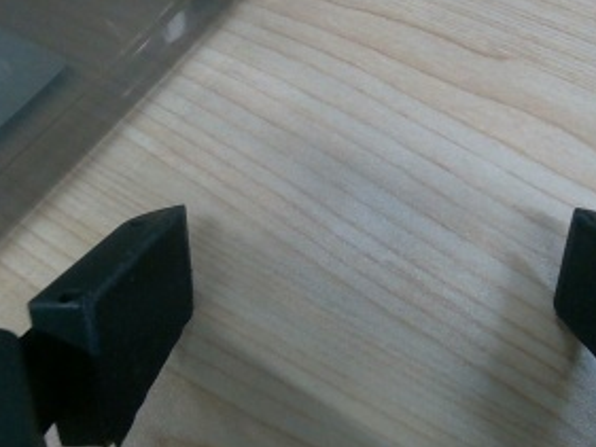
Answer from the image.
Ranking the spot at pixel [145, 130] and the spot at pixel [274, 428] by distance from the camera, which comes out farther?
spot at pixel [145, 130]
Can you tell if the spot at pixel [249, 9] is more than 9 centimetres away from the camera? Return a boolean.
True
How far does the spot at pixel [22, 138] lie from the point of view of this shot? I need it in centimetres. Number only.
12.4
Checking: how far is the spot at pixel [75, 113] from my camera right now? I need it in centimetres. Number only.
12.8
Say how far the spot at pixel [75, 134] is from the spot at pixel [274, 428]. I need it in centimetres. Number only.
9.0
Along the viewing direction, how far away is the spot at pixel [75, 134]? I need it in centimetres. Number only.
12.5
